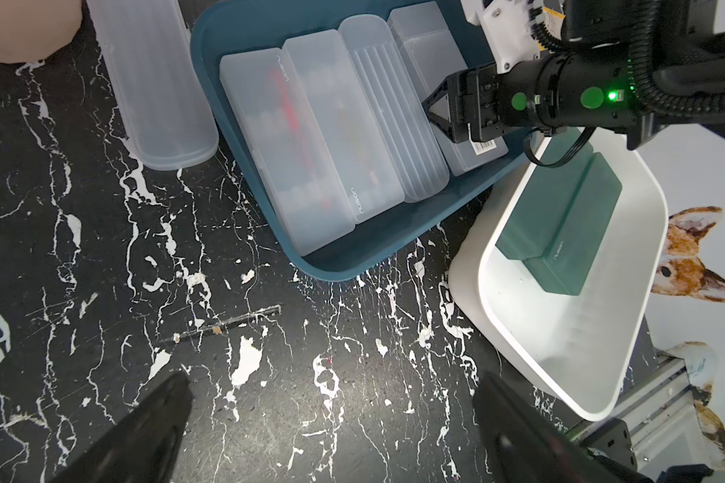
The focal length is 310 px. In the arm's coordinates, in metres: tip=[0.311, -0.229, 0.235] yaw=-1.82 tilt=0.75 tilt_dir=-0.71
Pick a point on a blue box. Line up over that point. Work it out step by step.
Blue box: at (252, 21)
Where the gripper would land: (249, 313)
Offset right in the picture ~ -0.016 m
Offset up in the picture ~ 0.250 m
Picture right, in the arm's axes = (cos(yaw), sin(yaw)) = (cos(-1.82), sin(-1.82)) = (-0.247, -0.969)
Picture up, in the arm's axes = (-sin(yaw), cos(yaw)) = (0.969, -0.247)
Move = offset right * picture right + offset up * picture up = -0.016 * (-0.247, -0.969) + 0.250 * (0.969, -0.247) = (0.246, -0.046) m
Goal = tip + move = (0.311, -0.229) + (0.246, -0.046) = (0.557, -0.275) m
Distance to move = sqrt(0.246**2 + (-0.046)**2) = 0.250 m
Lined up to begin with (within 0.02 m)? 0.250 >= 0.02, so no
